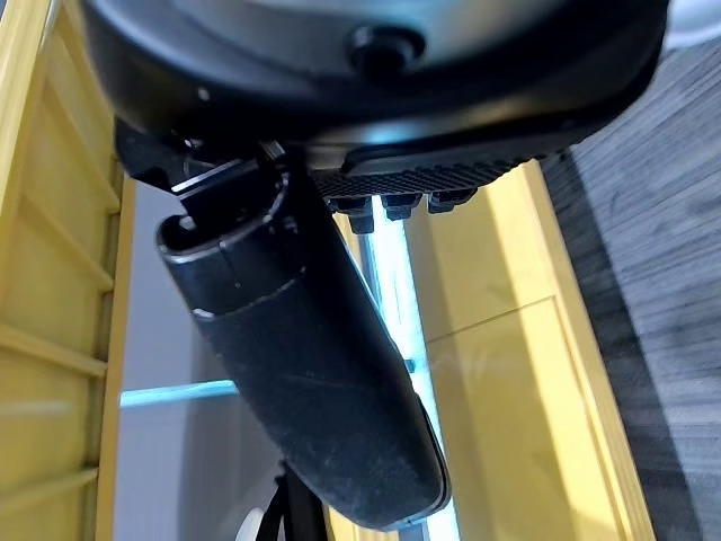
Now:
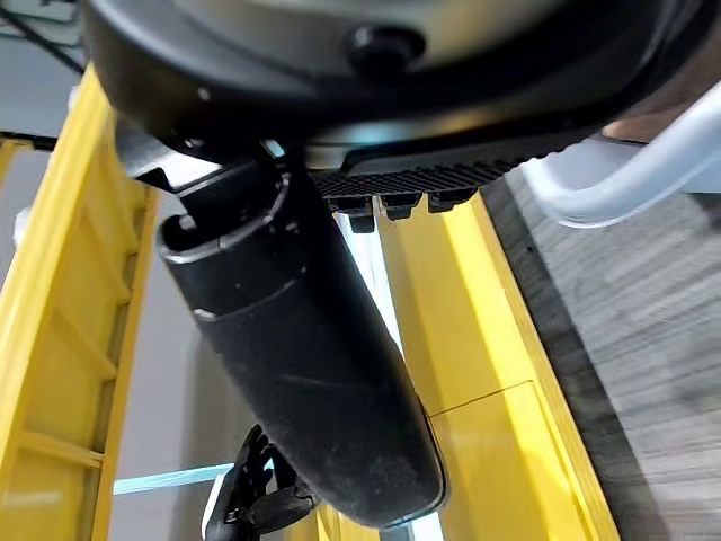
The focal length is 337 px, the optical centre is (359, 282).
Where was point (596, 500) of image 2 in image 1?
[610, 417]
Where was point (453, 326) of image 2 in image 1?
[469, 245]
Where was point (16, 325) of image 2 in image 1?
out of view
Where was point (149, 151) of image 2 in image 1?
on the gripper
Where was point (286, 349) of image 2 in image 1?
on the gripper
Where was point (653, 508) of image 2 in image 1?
[667, 428]
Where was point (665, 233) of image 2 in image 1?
out of view
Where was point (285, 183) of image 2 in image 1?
on the gripper
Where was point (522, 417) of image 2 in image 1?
[538, 336]
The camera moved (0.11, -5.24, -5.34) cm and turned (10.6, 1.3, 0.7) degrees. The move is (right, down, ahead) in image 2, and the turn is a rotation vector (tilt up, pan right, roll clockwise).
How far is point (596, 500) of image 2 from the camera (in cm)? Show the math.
In image 1: (610, 417)
Lens distortion: small
Without the rotation = (610, 417) rotated by (-10.6, -1.3, -0.7) degrees = (624, 489)
Parallax in x = 624 − 596 = 28 px
Pixels from centre = 624 − 359 = 265 px
Depth = (focal length × move right − pixels from centre × move ahead) ÷ parallax = (337 × 0.11 − 265 × (-5.34)) ÷ 28 = (37.07 − (-1415.1)) ÷ 28 = 1452.17 ÷ 28 = 51.9 cm
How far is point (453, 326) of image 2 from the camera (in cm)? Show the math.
In image 1: (469, 245)
Lens distortion: small
Without the rotation = (469, 245) rotated by (-10.6, -1.3, -0.7) degrees = (460, 306)
Parallax in y = 306 − 326 = -20 px
Pixels from centre = 306 − 282 = 24 px
Depth = (focal length × move down − pixels from centre × move ahead) ÷ parallax = (337 × (-5.24) − 24 × (-5.34)) ÷ (-20) = (-1765.88 − (-128.16)) ÷ (-20) = -1637.72 ÷ (-20) = 81.9 cm
